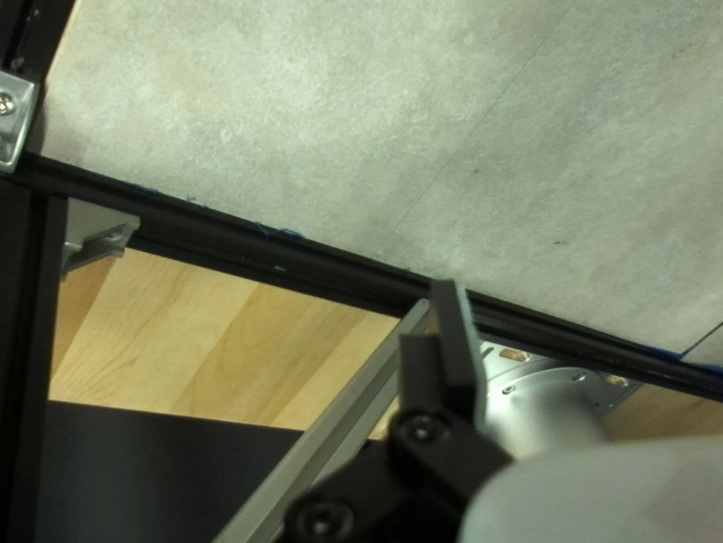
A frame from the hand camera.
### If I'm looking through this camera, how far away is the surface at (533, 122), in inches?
12.4 inches

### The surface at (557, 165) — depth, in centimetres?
34.0 centimetres

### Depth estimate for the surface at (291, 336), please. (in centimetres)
38.9 centimetres

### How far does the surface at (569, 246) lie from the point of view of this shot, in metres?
0.389 metres

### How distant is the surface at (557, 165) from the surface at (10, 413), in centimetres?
26.7 centimetres

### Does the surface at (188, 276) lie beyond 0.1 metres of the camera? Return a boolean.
true

